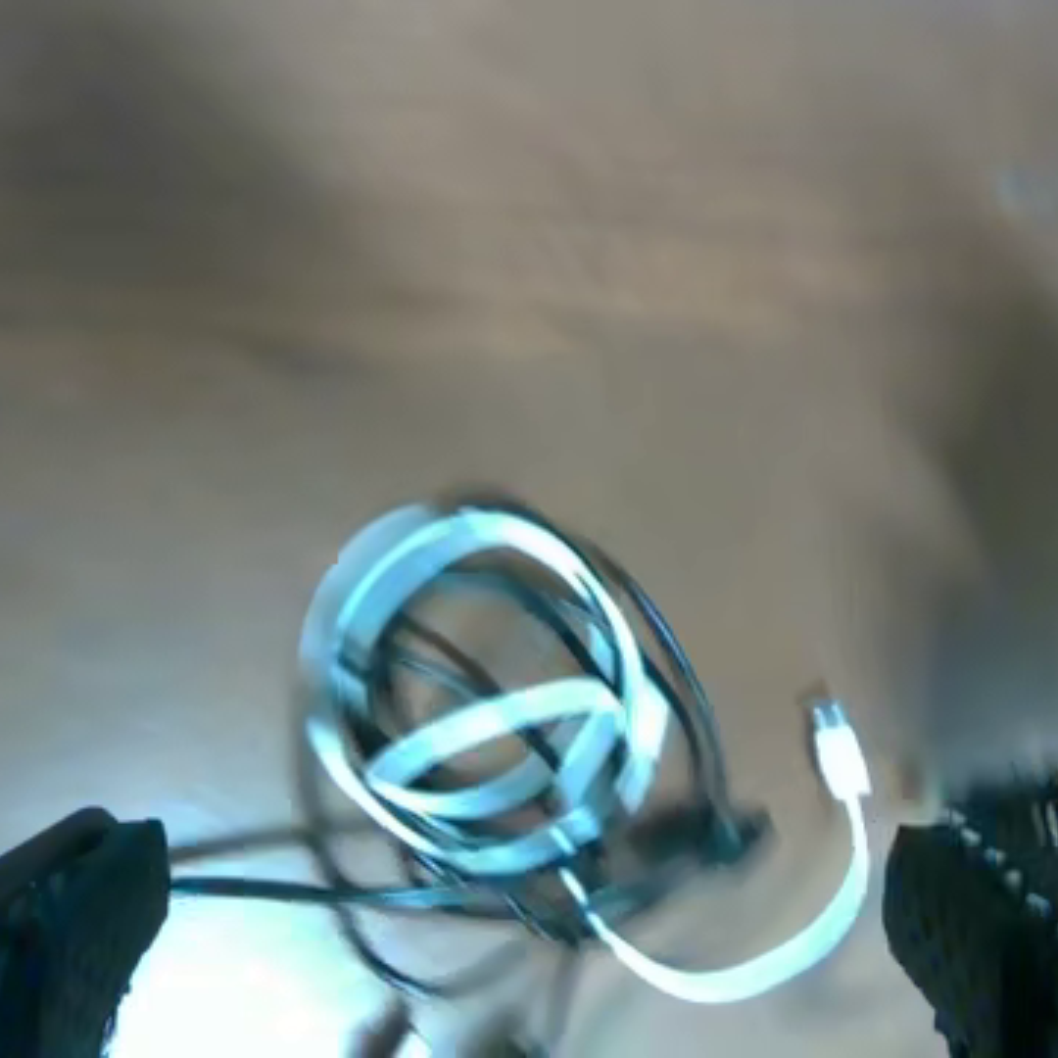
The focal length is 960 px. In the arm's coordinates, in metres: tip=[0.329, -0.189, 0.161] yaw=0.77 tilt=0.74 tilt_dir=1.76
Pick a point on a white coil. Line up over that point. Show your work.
White coil: pixel (480, 692)
Where the gripper would land: (235, 743)
Gap right in the image: about 0.067 m
Gap up in the image: about 0.013 m
Image right, in the arm's axes = (cos(yaw), sin(yaw)) = (cos(0.77), sin(0.77)) = (0.718, 0.696)
Image up, in the arm's axes = (-sin(yaw), cos(yaw)) = (-0.696, 0.718)
Move = gap right * image right + gap up * image up = 0.067 * (0.718, 0.696) + 0.013 * (-0.696, 0.718) = (0.039, 0.056) m
Target = tip + move = (0.329, -0.189) + (0.039, 0.056) = (0.368, -0.133) m
Length of the move = sqrt(0.039^2 + 0.056^2) = 0.068 m
Already lined up (within 0.02 m)? 0.068 >= 0.02, so no
